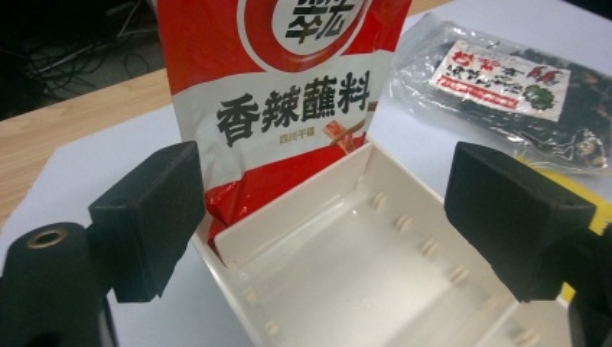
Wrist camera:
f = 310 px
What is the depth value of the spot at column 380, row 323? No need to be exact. 20 centimeters
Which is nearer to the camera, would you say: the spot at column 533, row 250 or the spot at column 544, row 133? the spot at column 533, row 250
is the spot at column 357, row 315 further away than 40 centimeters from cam no
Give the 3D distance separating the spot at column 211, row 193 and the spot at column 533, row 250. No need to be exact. 14 centimeters
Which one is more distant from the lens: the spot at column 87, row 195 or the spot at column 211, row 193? the spot at column 87, row 195
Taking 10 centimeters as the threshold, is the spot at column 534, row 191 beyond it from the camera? no
